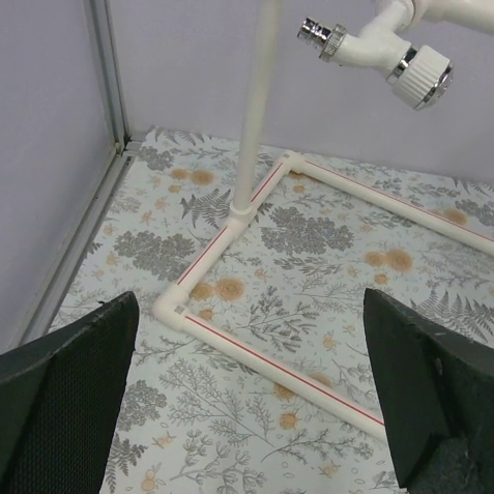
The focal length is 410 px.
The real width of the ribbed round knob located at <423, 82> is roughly 0.032 m.
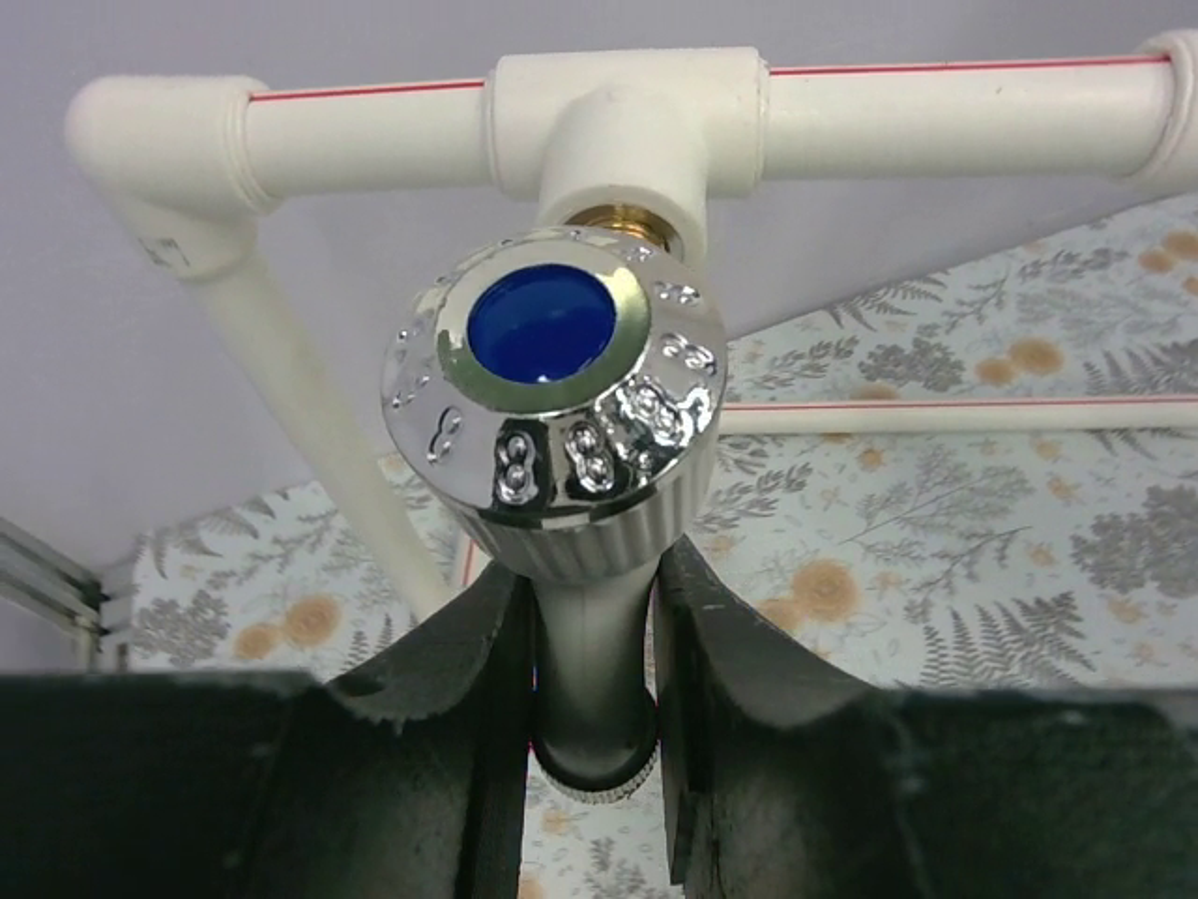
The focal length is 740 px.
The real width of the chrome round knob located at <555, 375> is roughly 0.043 m.
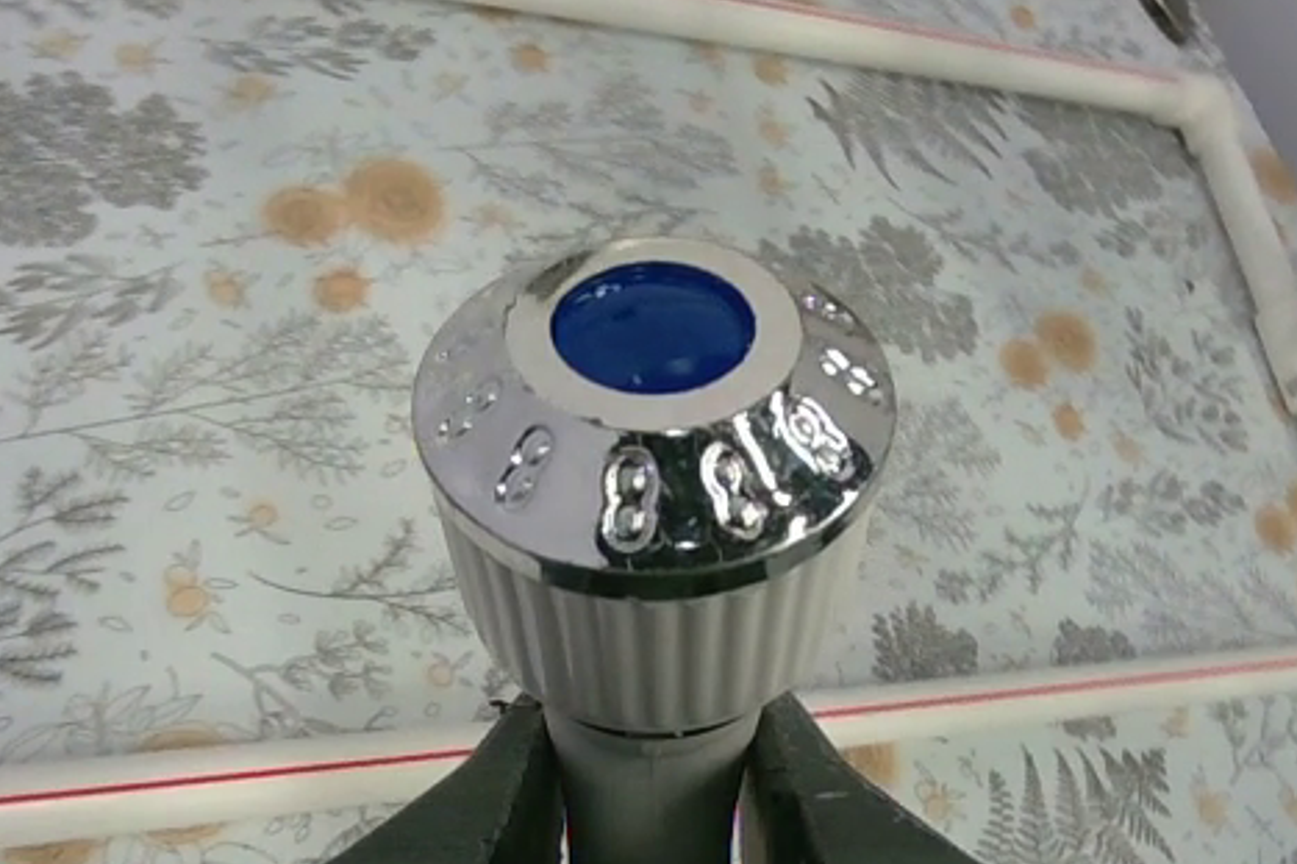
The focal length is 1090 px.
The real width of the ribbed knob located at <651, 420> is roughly 0.036 m.
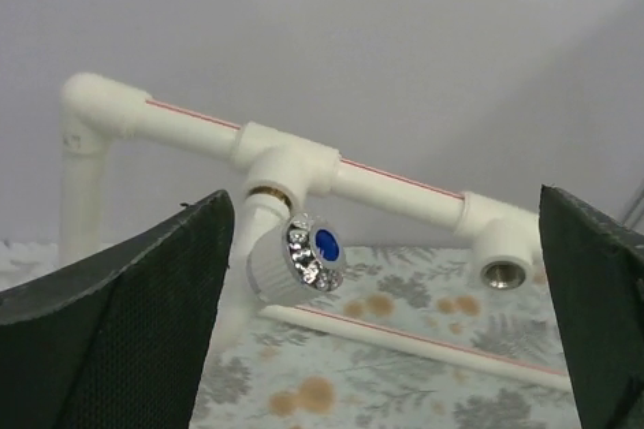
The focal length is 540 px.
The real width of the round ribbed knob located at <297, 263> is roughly 0.043 m.
